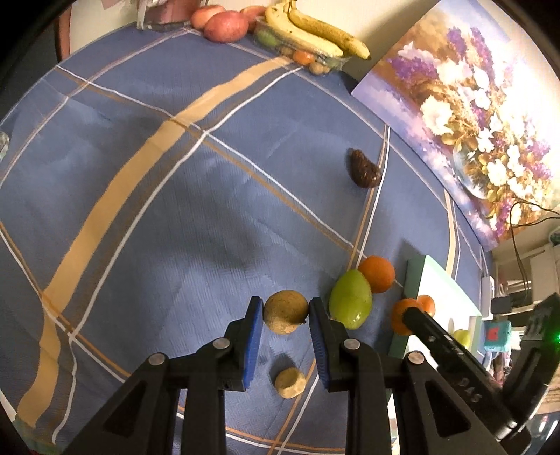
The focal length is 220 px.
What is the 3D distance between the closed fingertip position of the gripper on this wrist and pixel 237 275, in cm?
4.7

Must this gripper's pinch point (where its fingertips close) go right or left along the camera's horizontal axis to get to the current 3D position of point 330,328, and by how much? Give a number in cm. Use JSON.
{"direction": "right", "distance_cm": 2.0}

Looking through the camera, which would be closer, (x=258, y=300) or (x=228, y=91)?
(x=258, y=300)

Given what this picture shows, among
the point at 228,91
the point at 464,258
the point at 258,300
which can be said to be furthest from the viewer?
the point at 464,258

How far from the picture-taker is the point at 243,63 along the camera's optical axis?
8.86 inches

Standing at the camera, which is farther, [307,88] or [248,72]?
[307,88]

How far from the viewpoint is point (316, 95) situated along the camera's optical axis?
0.260m

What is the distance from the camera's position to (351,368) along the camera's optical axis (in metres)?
0.066

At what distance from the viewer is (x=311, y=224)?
0.197 m

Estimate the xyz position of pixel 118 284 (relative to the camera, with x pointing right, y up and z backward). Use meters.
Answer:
(-0.120, -0.028, -0.121)

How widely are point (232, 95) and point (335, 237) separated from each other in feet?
0.652

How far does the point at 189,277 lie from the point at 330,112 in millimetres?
275

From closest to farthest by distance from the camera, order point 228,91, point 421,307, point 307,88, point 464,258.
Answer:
1. point 421,307
2. point 228,91
3. point 307,88
4. point 464,258

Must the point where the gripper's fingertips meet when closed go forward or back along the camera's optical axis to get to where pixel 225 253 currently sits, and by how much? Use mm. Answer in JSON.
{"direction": "forward", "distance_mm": 29}

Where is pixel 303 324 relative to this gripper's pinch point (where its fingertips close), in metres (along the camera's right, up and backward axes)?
(0.017, -0.031, -0.040)

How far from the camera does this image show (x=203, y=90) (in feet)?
0.612

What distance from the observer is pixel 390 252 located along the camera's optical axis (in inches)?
9.17

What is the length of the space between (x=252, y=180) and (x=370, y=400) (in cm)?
17.9

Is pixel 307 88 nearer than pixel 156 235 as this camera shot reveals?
No

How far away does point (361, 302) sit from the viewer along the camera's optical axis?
161 mm

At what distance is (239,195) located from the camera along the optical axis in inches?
6.90

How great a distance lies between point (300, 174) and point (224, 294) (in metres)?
0.134

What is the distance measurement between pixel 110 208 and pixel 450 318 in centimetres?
46.7

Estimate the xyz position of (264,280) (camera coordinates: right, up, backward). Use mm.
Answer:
(-15, -27, -167)

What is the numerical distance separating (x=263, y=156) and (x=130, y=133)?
0.137m

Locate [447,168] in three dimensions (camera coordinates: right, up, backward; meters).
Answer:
(0.343, 0.162, -0.330)

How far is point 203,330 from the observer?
140mm
